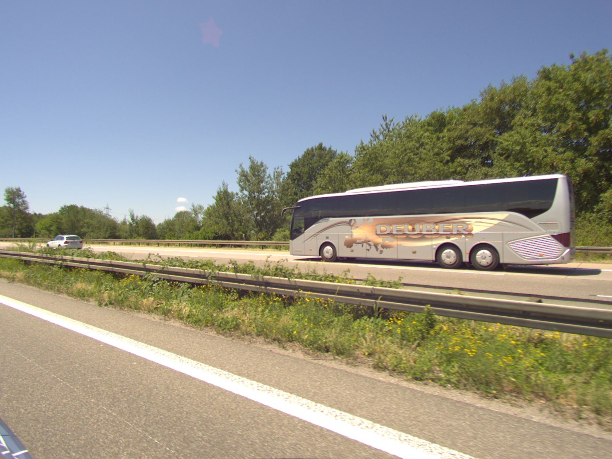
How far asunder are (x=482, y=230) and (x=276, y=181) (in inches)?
1162

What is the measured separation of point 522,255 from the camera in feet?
46.9

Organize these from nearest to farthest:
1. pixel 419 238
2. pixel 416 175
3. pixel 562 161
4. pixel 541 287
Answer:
pixel 541 287 → pixel 419 238 → pixel 562 161 → pixel 416 175

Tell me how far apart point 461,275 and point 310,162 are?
51559 millimetres

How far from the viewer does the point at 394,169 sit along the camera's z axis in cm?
3354

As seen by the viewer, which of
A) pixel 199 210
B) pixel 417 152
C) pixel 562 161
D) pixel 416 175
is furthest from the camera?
pixel 199 210

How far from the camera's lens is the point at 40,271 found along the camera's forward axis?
1300 cm

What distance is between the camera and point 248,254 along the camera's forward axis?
27393 mm

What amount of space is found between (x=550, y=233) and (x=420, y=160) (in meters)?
18.4

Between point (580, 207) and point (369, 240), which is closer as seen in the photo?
point (580, 207)

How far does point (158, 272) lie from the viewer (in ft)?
28.3

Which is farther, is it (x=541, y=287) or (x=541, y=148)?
(x=541, y=148)

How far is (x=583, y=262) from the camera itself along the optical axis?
43.4 ft

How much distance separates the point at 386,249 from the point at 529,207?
584 centimetres

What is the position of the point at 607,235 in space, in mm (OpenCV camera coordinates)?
(9853, 177, 12841)

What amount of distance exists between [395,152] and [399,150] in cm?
115

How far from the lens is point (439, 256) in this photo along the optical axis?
16.2 metres

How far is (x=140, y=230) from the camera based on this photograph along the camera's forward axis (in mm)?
55540

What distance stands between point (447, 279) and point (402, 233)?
484 centimetres

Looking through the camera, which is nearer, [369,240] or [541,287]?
[541,287]

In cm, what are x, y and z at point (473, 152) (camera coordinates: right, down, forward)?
(1338, -597, 3103)

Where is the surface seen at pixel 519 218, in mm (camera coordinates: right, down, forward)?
(7857, -375, 14378)

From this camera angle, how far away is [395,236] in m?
17.3
